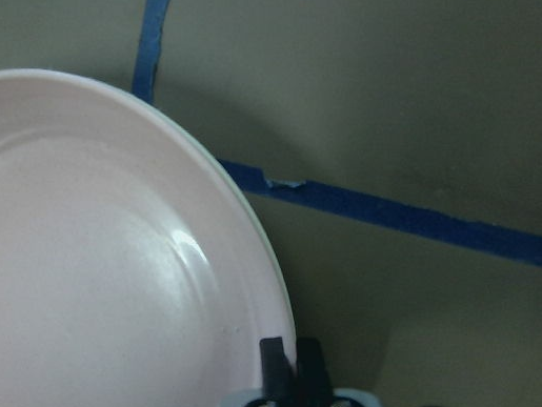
Query: Which of the spot at pixel column 167, row 156 or the spot at pixel column 144, row 22 is the shorter distance from the camera?
Result: the spot at pixel column 167, row 156
Query: How far away from the viewer does the spot at pixel column 412, row 164 sit?
Result: 17.0 cm
Query: How much is the distance from the spot at pixel column 261, row 151 to the spot at pixel column 532, row 362?
Result: 11.8 cm
Query: Find the distance between the spot at pixel column 346, row 24 and the camera.
Result: 16.9 cm
Query: What's the z-distance of the spot at pixel column 261, row 151 from the camera?
Result: 18.2 cm
Query: Work out how far the spot at pixel column 123, row 26 is from the camera's viewpoint.
Result: 18.8 cm
Query: distance from the spot at pixel column 123, row 26 to the spot at pixel column 144, row 22?
Result: 0.9 cm
